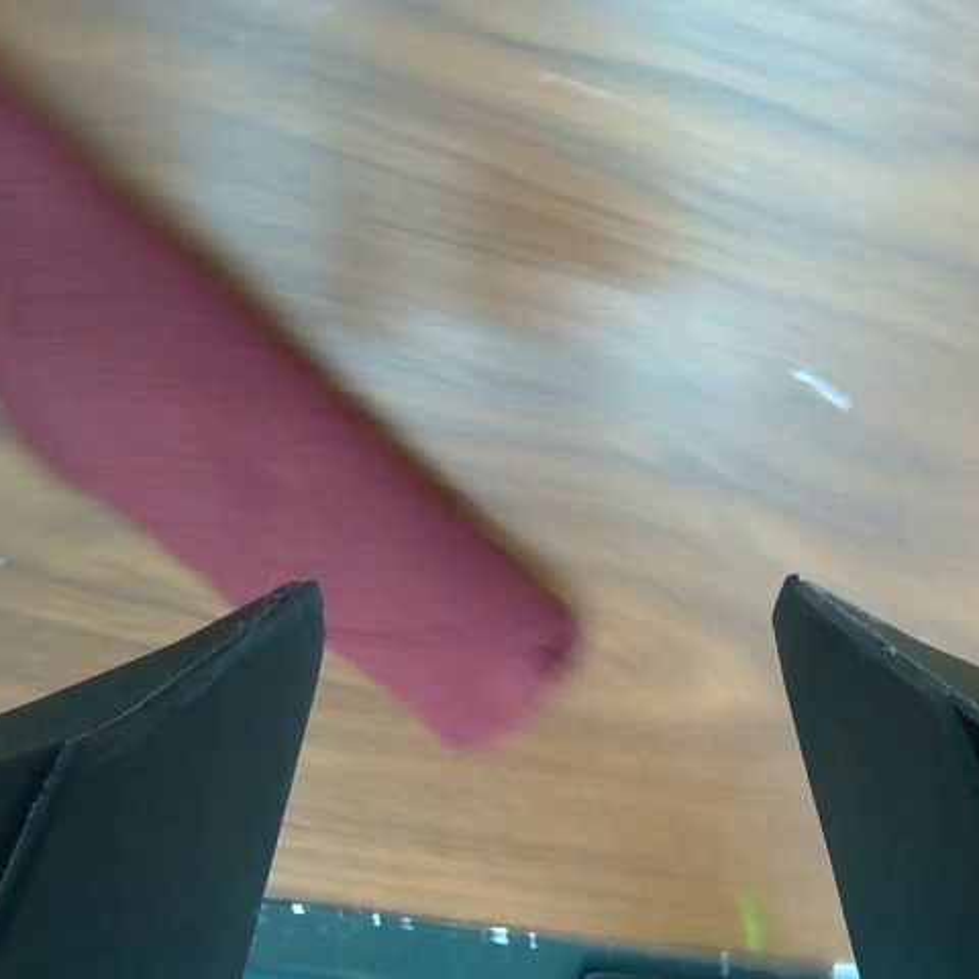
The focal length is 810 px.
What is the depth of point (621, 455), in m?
0.235
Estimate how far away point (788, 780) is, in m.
0.321
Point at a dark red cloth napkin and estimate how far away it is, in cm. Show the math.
Position in the image: (137, 376)
Edges: (84, 490), (248, 308)
Span in pixels = sqrt((248 - 84)^2 + (490 - 308)^2) = 245 px
Real span: about 6.0 cm
Depth = focal length * real span / span in pixels = 810 * 6.0 / 245 = 19.8 cm
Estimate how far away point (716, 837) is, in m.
0.339
